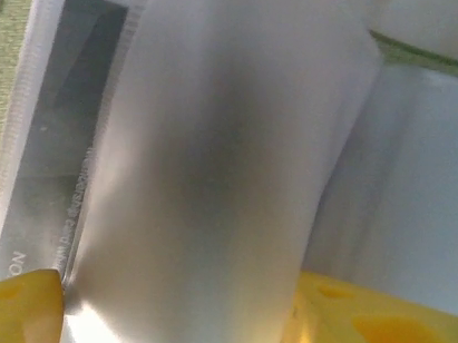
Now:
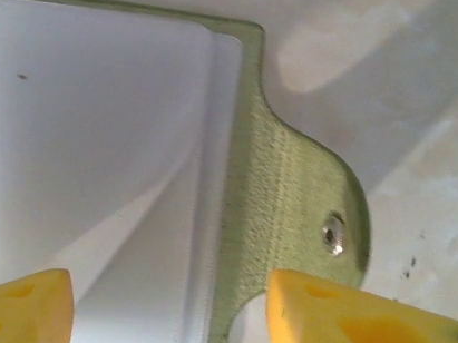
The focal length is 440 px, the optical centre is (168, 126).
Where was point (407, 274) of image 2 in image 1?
out of view
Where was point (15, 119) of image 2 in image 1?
[418, 214]
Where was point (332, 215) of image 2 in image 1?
out of view
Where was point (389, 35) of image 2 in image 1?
out of view
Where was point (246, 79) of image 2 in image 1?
out of view
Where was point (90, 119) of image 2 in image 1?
out of view
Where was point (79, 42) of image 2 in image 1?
out of view
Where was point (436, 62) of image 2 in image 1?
out of view
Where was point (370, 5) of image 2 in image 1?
out of view
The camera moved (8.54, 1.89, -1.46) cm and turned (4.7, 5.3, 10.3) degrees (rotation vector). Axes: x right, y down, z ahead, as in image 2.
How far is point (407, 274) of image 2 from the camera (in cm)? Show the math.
Same point in image 1: out of view, so can't triangulate
Depth ≈ 14.0 cm
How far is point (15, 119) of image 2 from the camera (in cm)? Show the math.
Same point in image 1: (418, 214)
Lens distortion: small
With the camera's turn undone = (418, 214) rotated by (-4.7, -5.3, -10.3) degrees = (384, 205)
Shift in x = 384 - 15 = 369 px
Pixels from centre = 384 - 168 = 216 px
Depth = (focal length × move right - pixels from centre × move ahead) / shift = (440 × 8.54 - 216 × (-1.46)) / 369 = (3757.6 - (-315.36)) / 369 = 4072.96 / 369 = 11.0 cm
